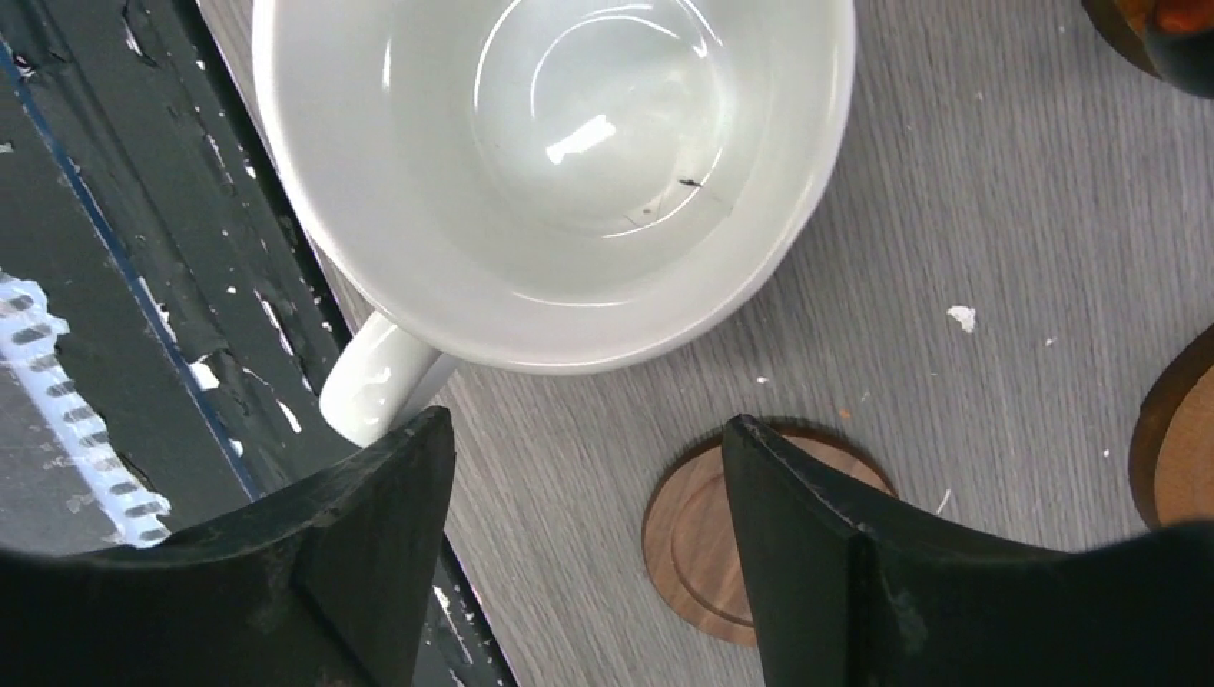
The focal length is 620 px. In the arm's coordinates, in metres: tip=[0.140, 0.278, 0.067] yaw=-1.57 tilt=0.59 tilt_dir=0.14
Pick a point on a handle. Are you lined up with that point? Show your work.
Handle: at (390, 372)
Going straight down, the gripper lands at: (605, 356)
Error right in the image: about -0.033 m
Error up in the image: about 0.024 m, after correcting for the viewing angle (in raw pixels, the point is below the landing spot)
Image right, in the arm's axes = (cos(yaw), sin(yaw)) = (cos(-1.57), sin(-1.57)) = (0.001, -1.000)
Image up, in the arm's axes = (-sin(yaw), cos(yaw)) = (1.000, 0.001)
Move = error right * image right + error up * image up = -0.033 * (0.001, -1.000) + 0.024 * (1.000, 0.001) = (0.024, 0.033) m
New position = tip + move = (0.140, 0.278) + (0.024, 0.033) = (0.164, 0.311) m
Distance to move = sqrt(0.024^2 + 0.033^2) = 0.041 m
Lined up (within 0.02 m)? 0.041 >= 0.02, so no
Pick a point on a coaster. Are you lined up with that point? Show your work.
Coaster: at (693, 564)
Going straight down, the gripper lands at: (605, 356)
Error right in the image: about 0.031 m
Error up in the image: about -0.076 m
Image right, in the arm's axes = (cos(yaw), sin(yaw)) = (cos(-1.57), sin(-1.57)) = (0.001, -1.000)
Image up, in the arm's axes = (-sin(yaw), cos(yaw)) = (1.000, 0.001)
Move = error right * image right + error up * image up = 0.031 * (0.001, -1.000) + (-0.076) * (1.000, 0.001) = (-0.076, -0.031) m
New position = tip + move = (0.140, 0.278) + (-0.076, -0.031) = (0.064, 0.247) m
Distance to move = sqrt((-0.076)^2 + (-0.031)^2) = 0.082 m
Lined up (within 0.02 m)? 0.082 >= 0.02, so no
